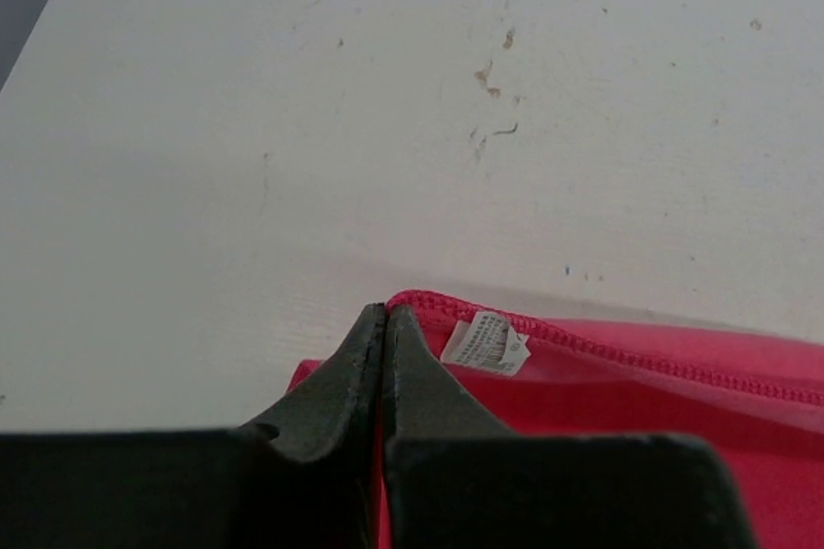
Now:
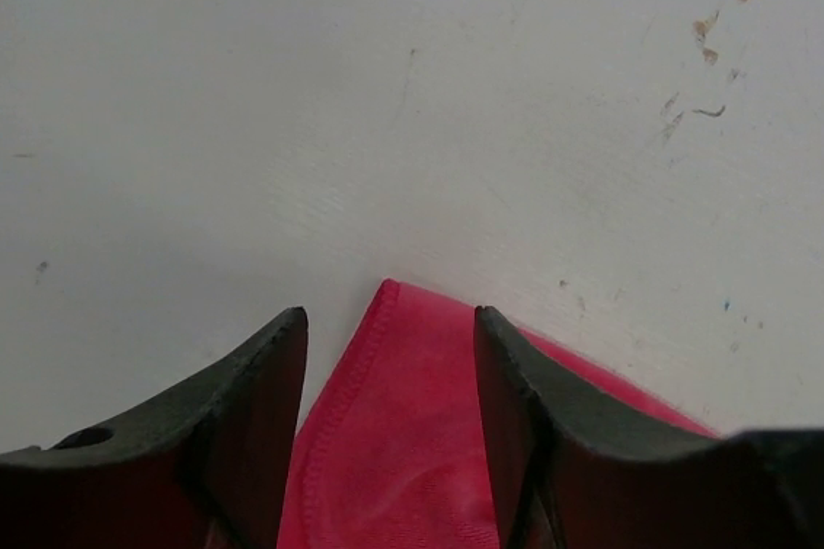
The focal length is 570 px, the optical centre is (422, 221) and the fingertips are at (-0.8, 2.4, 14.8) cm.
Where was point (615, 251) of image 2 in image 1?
[461, 255]
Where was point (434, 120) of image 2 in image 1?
[293, 199]
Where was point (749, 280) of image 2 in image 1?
[579, 245]
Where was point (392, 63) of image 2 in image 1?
[250, 169]
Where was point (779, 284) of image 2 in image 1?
[605, 241]
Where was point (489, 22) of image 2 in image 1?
[319, 118]
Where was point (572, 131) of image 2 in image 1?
[403, 176]
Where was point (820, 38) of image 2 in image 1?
[575, 56]
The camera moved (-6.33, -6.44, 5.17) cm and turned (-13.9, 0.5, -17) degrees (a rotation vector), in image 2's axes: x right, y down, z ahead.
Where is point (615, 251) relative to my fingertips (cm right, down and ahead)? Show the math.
In image 1: (461, 255)
Lens distortion: small
Corrected for the turn = (461, 255) rotated by (13.9, -0.5, 17) degrees = (465, 127)
Disparity in x = 465 - 615 = -150 px
Pixels from centre = 465 - 422 = 43 px
Depth = (focal length * move right - pixels from centre * move ahead) / disparity = (570 * (-6.33) - 43 * 5.17) / (-150) = (-3608.1 - 222.31) / (-150) = -3830.41 / (-150) = 25.5 cm
Right of the camera = (x - centre x) * depth / focal length = (615 - 422) * 25.5 / 570 = 8.6 cm
Down from the camera = (y - centre y) * depth / focal length = (251 - 221) * 25.5 / 570 = 1.3 cm
From the fingertips = (right, down, depth) - fingertips = (8.6, 1.3, 25.5) - (-0.8, 2.4, 14.8) = (9.4, -1.1, 10.7) cm
Between the fingers? no
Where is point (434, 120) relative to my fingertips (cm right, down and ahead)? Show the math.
In image 1: (293, 199)
Lens distortion: small
Corrected for the turn = (293, 199) rotated by (13.9, -0.5, 17) degrees = (315, 18)
Disparity in x = 315 - 434 = -119 px
Pixels from centre = 315 - 422 = -107 px
Depth = (focal length * move right - pixels from centre * move ahead) / disparity = (570 * (-6.33) - (-107) * 5.17) / (-119) = (-3608.1 - (-553.19)) / (-119) = -3054.91 / (-119) = 25.7 cm
Right of the camera = (x - centre x) * depth / focal length = (434 - 422) * 25.7 / 570 = 0.5 cm
Down from the camera = (y - centre y) * depth / focal length = (120 - 221) * 25.7 / 570 = -4.6 cm
From the fingertips = (right, down, depth) - fingertips = (0.5, -4.6, 25.7) - (-0.8, 2.4, 14.8) = (1.3, -7.0, 10.9) cm
Between the fingers? no
